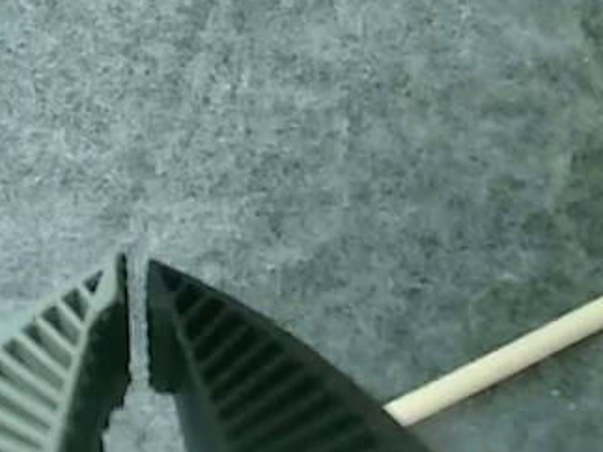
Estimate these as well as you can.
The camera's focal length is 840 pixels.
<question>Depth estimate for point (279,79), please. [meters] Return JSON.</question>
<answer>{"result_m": 0.187}</answer>
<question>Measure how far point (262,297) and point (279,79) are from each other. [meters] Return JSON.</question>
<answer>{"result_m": 0.049}</answer>
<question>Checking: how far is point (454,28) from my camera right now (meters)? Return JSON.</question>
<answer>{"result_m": 0.191}</answer>
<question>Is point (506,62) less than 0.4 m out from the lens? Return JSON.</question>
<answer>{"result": true}</answer>
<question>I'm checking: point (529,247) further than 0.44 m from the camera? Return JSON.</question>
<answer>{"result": false}</answer>
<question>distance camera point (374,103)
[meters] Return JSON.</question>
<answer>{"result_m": 0.190}</answer>
